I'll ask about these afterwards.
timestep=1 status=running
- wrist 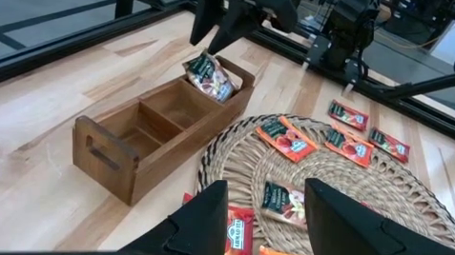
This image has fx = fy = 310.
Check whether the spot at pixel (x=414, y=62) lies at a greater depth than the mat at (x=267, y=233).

yes

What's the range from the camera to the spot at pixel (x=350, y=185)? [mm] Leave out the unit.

412

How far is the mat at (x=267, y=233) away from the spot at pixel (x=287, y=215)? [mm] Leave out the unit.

35

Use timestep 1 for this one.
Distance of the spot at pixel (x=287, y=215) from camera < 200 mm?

no

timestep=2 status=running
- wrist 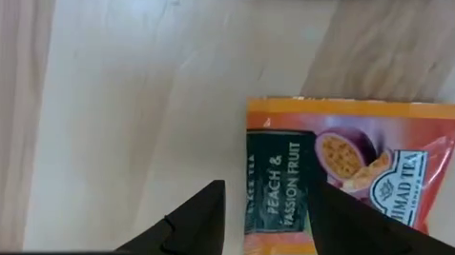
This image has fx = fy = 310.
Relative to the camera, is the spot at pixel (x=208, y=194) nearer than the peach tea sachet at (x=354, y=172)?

yes

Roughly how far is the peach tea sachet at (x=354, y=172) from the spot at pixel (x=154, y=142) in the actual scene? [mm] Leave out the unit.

76

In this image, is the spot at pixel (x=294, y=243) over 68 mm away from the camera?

yes

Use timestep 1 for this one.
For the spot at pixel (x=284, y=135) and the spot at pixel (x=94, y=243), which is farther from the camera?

spot at pixel (x=284, y=135)

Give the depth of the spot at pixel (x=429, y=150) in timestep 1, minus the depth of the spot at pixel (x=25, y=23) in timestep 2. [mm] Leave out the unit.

472

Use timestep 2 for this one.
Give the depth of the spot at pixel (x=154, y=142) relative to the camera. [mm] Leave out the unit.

120

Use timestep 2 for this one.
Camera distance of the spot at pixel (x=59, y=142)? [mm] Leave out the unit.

121

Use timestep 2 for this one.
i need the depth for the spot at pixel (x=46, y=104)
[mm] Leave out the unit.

117

